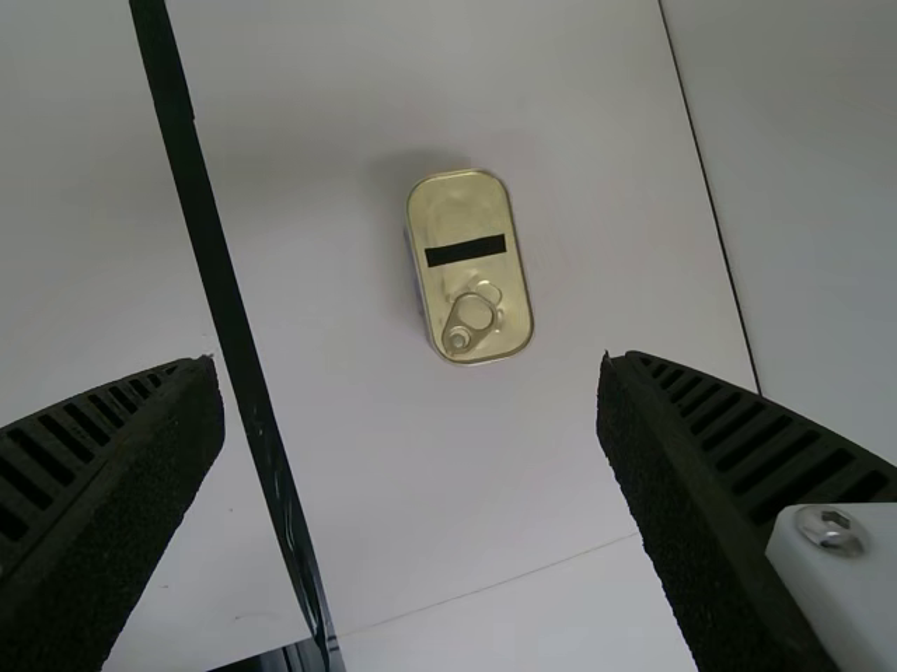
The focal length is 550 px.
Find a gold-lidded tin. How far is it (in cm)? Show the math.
Position in the image: (463, 237)
Opposite edges: (450, 173), (487, 360)
Size in the image = √((487 − 450)² + (360 − 173)²) = 191 px
Actual size ≈ 9.9 cm
Depth = focal length × actual size ÷ size in the image = 550 × 9.9 ÷ 191 = 28.5 cm
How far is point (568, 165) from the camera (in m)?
0.346
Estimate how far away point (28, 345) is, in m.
0.296
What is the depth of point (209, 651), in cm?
30.6
